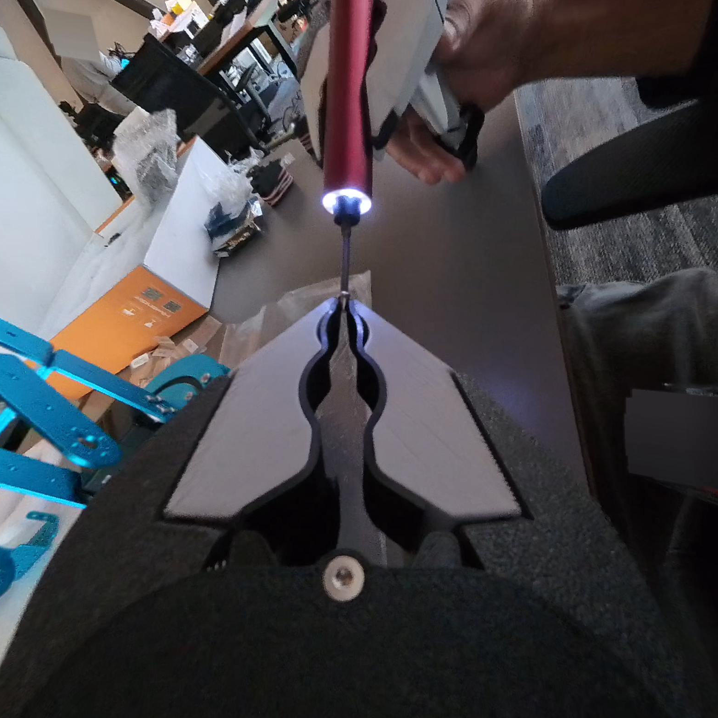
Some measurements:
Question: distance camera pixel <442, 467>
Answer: Roughly 7.4 cm.

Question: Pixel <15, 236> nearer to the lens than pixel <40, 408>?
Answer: Nope.

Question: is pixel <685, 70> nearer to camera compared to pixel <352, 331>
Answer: Nope.

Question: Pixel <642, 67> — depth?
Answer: Roughly 25.2 cm.

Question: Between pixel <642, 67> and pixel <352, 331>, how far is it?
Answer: Roughly 30.6 cm.

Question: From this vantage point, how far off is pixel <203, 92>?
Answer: Roughly 180.3 cm.

